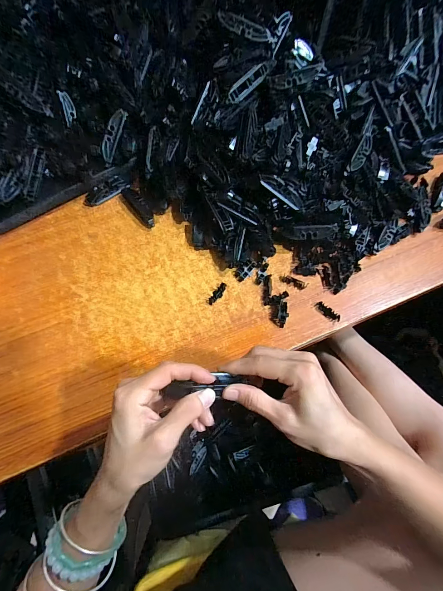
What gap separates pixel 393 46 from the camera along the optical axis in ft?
1.529

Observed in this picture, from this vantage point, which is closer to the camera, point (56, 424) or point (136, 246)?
point (56, 424)

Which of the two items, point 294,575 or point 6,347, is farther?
point 6,347

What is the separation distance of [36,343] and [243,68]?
0.465m

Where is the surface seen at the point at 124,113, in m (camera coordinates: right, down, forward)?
(-0.140, -0.263, 0.440)

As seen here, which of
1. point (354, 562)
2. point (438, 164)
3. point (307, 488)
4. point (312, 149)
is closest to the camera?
point (354, 562)

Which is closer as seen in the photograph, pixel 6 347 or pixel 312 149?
pixel 6 347

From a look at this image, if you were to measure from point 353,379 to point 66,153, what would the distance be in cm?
56.0

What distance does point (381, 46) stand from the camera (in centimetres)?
47.9

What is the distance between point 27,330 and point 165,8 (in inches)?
19.51

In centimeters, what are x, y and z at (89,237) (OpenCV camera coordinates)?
(-19.5, -8.4, 43.8)

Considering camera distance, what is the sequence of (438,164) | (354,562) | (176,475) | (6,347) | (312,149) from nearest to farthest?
(354,562), (6,347), (312,149), (438,164), (176,475)

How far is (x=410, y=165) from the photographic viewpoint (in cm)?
46.4

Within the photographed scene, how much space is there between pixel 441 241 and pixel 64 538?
0.568 meters

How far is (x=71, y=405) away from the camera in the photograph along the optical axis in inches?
13.43

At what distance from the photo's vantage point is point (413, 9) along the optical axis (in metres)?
0.457

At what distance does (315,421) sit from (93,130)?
0.486 meters

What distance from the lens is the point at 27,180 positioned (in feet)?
1.349

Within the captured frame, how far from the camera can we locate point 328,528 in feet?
1.117

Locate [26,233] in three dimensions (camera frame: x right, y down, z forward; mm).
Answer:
(-290, -90, 440)

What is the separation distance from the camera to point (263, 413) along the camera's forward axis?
0.775 ft

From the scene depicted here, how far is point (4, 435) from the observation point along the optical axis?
1.085 ft

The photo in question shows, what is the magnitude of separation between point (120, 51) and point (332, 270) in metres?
0.444
